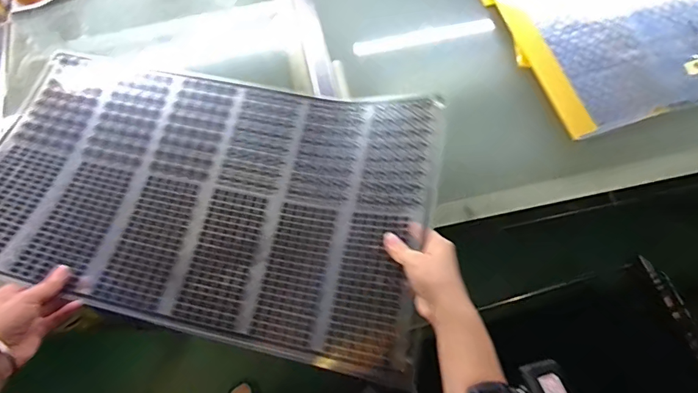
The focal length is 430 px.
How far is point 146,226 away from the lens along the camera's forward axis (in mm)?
585

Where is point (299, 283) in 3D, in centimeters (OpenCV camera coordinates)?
(-6.5, 11.0, 56.1)

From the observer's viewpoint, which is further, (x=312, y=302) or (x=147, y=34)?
(x=147, y=34)

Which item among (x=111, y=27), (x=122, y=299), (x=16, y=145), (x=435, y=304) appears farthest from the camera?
(x=111, y=27)

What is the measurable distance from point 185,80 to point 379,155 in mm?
334

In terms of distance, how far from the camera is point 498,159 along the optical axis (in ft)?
2.110

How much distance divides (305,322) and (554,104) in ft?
1.554

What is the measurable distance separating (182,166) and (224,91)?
0.445 feet

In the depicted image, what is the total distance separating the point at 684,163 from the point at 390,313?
0.472 meters

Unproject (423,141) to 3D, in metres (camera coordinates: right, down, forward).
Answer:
(0.098, -0.073, 0.579)

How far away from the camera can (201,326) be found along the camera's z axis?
0.541 m

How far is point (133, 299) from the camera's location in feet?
1.770

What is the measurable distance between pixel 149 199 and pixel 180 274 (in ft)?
0.394

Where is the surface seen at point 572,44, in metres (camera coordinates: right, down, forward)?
(0.343, -0.234, 0.674)

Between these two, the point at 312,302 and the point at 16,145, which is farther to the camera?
the point at 16,145

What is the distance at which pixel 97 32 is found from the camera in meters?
0.710

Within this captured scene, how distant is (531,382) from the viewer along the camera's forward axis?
1.301ft

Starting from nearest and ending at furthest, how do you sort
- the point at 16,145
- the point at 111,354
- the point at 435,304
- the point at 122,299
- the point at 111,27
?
the point at 435,304, the point at 122,299, the point at 16,145, the point at 111,27, the point at 111,354

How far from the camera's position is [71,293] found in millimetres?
522

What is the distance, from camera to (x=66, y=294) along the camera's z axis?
0.518m

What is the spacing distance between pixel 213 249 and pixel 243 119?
0.653 feet

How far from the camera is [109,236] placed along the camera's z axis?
571 millimetres

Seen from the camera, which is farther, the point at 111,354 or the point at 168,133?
the point at 111,354
